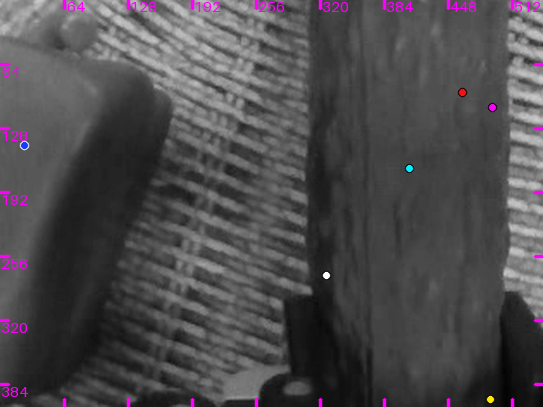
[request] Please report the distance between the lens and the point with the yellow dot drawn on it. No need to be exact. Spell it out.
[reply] Seventeen centimetres
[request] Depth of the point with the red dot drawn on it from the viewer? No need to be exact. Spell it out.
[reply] Seventeen centimetres
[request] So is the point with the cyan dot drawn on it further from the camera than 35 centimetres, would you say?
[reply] No
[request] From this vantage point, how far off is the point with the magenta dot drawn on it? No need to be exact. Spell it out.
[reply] Seventeen centimetres
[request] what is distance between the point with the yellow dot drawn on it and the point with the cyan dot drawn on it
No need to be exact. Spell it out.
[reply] Four centimetres
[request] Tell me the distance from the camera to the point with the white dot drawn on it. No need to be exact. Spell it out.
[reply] Eighteen centimetres
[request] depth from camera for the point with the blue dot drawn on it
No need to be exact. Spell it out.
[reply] Nineteen centimetres
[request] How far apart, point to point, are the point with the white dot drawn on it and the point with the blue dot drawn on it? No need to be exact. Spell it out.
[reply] Six centimetres
